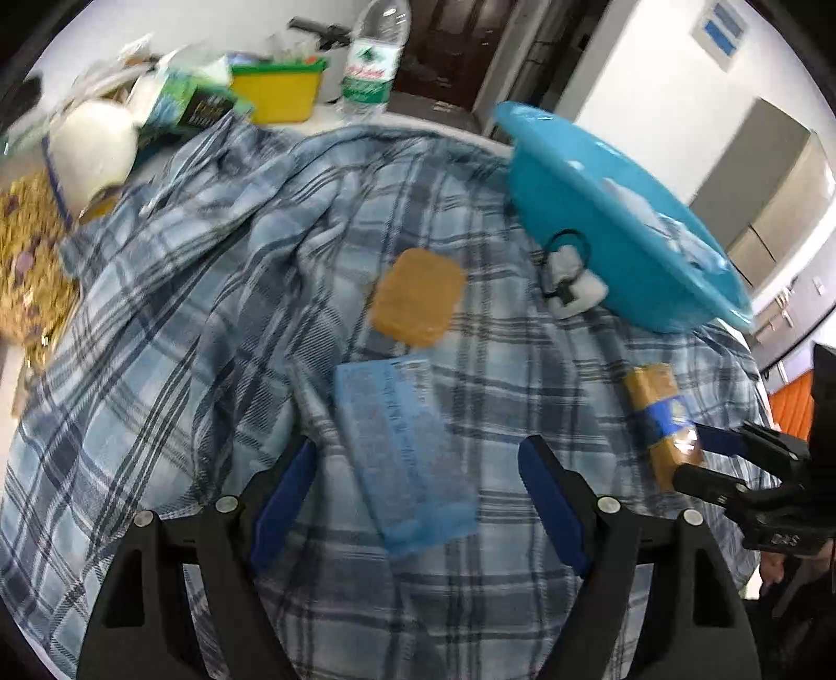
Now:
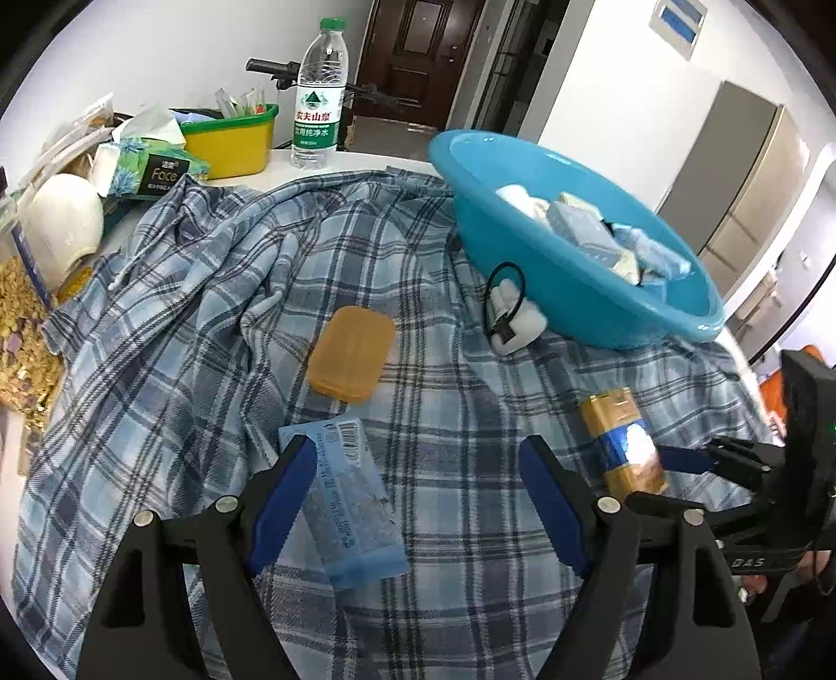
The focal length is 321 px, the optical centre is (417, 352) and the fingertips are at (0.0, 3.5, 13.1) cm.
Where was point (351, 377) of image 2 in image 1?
[419, 319]
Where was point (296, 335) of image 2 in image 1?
[361, 271]
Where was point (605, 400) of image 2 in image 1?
[650, 373]
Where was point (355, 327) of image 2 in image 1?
[422, 270]
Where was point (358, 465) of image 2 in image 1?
[428, 410]
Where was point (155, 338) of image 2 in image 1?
[193, 263]
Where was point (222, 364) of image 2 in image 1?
[277, 292]
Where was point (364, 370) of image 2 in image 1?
[433, 313]
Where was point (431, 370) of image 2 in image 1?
[498, 323]
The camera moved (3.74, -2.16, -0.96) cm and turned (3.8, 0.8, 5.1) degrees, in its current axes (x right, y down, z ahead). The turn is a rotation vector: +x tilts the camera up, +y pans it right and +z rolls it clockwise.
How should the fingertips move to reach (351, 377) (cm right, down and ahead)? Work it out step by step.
Match in image 1: (419, 319)
Lens distortion: small
With the camera's turn undone = (419, 319) rotated by (-3.8, -0.8, -5.1) degrees = (413, 341)
Disparity in x = 413 - 351 = 62 px
Pixels from centre = 413 - 417 = -4 px
Depth = (focal length * move right - pixels from centre * move ahead) / disparity = (321 * 3.74 - (-4) * (-0.96)) / 62 = (1200.54 - 3.84) / 62 = 1196.7 / 62 = 19.3 cm
Right of the camera = (x - centre x) * depth / focal length = (351 - 417) * 19.3 / 321 = -4.0 cm
Down from the camera = (y - centre y) * depth / focal length = (377 - 352) * 19.3 / 321 = 1.5 cm
Offset = (right, down, depth) - fingertips = (-4.0, 1.5, 19.3) - (0.0, 3.5, 13.1) = (-4.0, -2.0, 6.2) cm
Would closing now pinch that exact spot? no
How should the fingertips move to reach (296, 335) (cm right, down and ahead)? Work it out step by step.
Match in image 1: (361, 271)
Lens distortion: too large to triangulate
Depth ~ 20.2 cm
Right of the camera ~ -8.0 cm
Down from the camera ~ -1.1 cm
Offset = (right, down, depth) - fingertips = (-8.0, -1.1, 20.2) - (0.0, 3.5, 13.1) = (-8.0, -4.6, 7.1) cm
Would closing now pinch that exact spot? no
